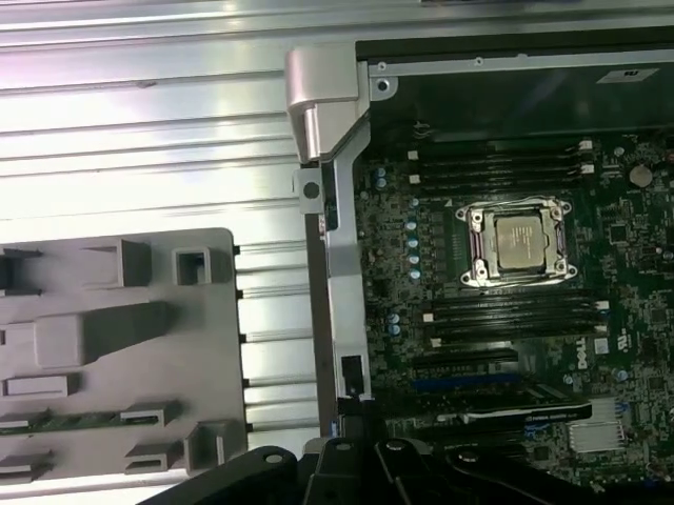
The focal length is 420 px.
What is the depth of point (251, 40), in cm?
38.2
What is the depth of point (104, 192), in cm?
37.4
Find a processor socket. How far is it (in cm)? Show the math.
Location: (518, 242)
Edge pixels: (471, 245), (564, 239)
Size in pixels = sqrt((564 - 471)^2 + (245 - 239)^2) = 93 px
Real size ≈ 8.2 cm
Depth = focal length * real size / size in pixels = 420 * 8.2 / 93 = 37.0 cm
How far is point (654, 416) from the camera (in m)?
0.358
